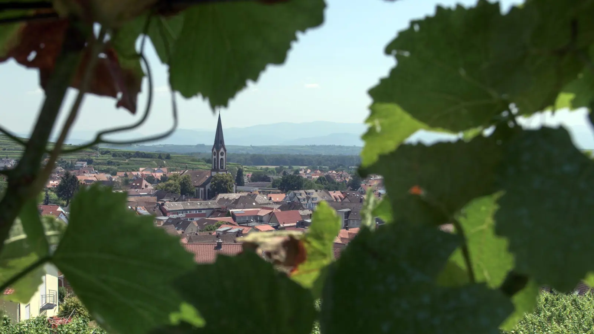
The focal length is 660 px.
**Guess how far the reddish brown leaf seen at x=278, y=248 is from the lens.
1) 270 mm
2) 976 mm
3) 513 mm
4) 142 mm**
3

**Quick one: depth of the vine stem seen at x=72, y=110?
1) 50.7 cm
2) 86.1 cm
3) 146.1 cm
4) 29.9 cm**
1

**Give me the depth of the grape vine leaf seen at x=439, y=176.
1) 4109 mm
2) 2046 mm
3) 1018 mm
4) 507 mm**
4

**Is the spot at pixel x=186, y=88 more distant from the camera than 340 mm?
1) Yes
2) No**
1

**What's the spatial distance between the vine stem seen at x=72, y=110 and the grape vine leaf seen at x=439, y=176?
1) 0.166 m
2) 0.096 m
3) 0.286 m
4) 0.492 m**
3

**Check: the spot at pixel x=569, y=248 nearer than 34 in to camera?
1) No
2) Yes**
2

